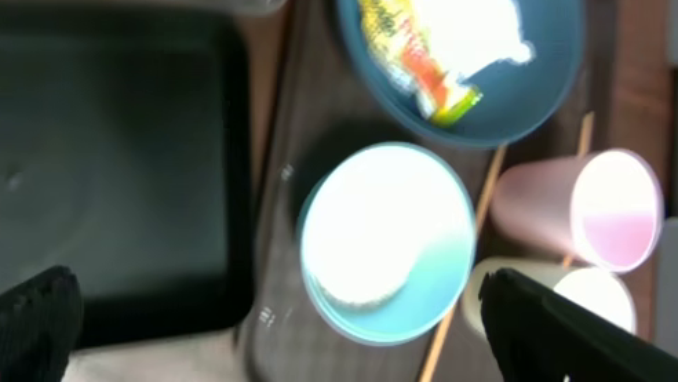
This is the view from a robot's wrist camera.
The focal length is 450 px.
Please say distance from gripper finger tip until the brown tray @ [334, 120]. 23.3 centimeters
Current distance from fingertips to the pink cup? 25.7 centimeters
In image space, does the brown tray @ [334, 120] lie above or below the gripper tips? above
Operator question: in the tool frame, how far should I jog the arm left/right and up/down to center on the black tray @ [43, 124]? left by 13.9 centimeters; down by 3.8 centimeters
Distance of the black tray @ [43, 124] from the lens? 26.2 centimeters
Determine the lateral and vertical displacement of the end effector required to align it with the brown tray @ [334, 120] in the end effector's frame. right by 3.9 centimeters; down by 6.0 centimeters
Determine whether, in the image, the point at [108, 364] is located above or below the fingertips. below
